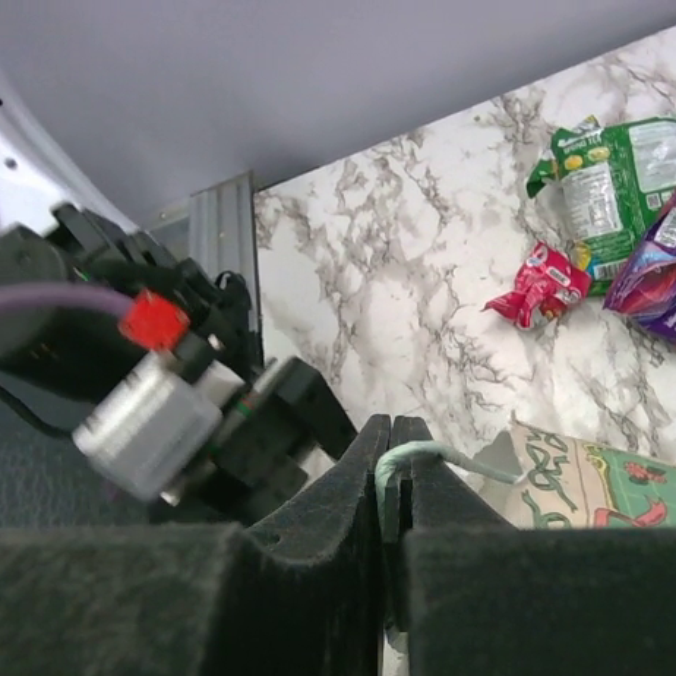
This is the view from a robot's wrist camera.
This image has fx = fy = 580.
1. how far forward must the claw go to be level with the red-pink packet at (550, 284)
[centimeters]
28.6
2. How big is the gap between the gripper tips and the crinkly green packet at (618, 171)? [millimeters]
426
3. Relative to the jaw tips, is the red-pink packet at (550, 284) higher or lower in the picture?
higher
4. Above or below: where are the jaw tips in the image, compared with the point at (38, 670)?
above
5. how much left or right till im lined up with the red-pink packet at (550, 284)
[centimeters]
right: 12.5
